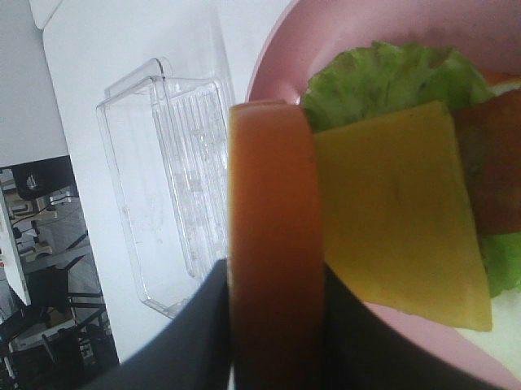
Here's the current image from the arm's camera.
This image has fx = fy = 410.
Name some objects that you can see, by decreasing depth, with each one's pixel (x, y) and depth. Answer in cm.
- black chair: [49, 287], 281.9 cm
- black chair: [57, 364], 220.7 cm
- black chair: [32, 180], 134.0 cm
- clear plastic container: [164, 132], 38.2 cm
- pink plate: [309, 33], 19.8 cm
- green lettuce leaf: [381, 78], 16.3 cm
- yellow cheese slice: [398, 223], 15.9 cm
- green lettuce leaf: [501, 253], 14.0 cm

